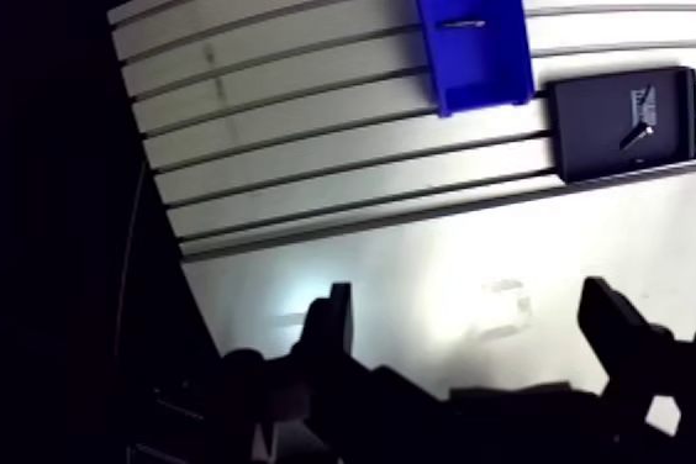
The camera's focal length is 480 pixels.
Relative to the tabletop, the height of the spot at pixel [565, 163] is 19 millimeters.
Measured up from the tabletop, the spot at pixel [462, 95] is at 21 millimeters.
